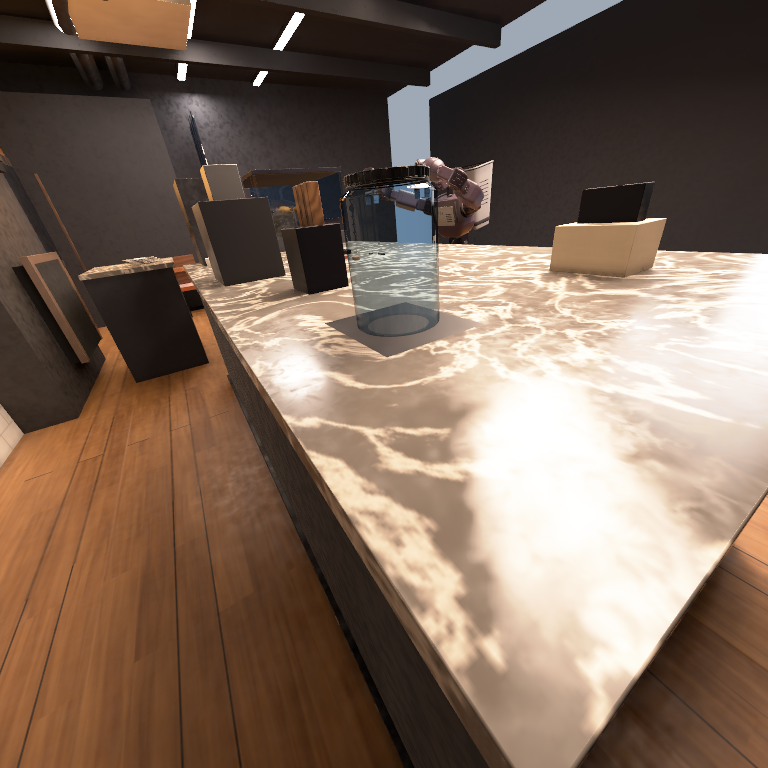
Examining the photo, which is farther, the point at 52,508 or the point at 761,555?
the point at 52,508

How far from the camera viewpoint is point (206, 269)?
2060 mm

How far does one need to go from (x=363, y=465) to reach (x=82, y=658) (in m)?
1.506

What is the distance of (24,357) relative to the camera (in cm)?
227.5

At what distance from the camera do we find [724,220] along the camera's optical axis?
14.048ft

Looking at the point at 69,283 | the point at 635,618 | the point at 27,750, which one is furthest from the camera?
the point at 69,283

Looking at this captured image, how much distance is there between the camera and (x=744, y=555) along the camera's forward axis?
1161 millimetres

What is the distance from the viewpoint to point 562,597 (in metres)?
0.198

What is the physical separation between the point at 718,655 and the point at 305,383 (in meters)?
1.413

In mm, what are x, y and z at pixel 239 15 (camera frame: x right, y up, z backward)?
(-1741, 4440, -3854)

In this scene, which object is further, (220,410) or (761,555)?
(220,410)

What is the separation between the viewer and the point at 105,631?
3.749 ft

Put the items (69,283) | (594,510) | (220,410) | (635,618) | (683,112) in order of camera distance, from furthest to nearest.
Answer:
1. (683,112)
2. (69,283)
3. (220,410)
4. (594,510)
5. (635,618)

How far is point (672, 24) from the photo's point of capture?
411.1cm

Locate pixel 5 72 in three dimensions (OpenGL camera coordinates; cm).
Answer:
(-510.2, 419.9, -431.2)

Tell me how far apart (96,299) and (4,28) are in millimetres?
3498

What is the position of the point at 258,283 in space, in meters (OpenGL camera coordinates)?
(-0.537, 0.430, -1.370)

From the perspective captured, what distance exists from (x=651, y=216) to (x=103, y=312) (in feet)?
23.393

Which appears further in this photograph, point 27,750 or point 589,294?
point 27,750

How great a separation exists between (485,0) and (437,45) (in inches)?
47.89

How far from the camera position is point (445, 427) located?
36.0cm

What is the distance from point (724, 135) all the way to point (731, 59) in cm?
78.0

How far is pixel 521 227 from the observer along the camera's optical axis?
22.045ft
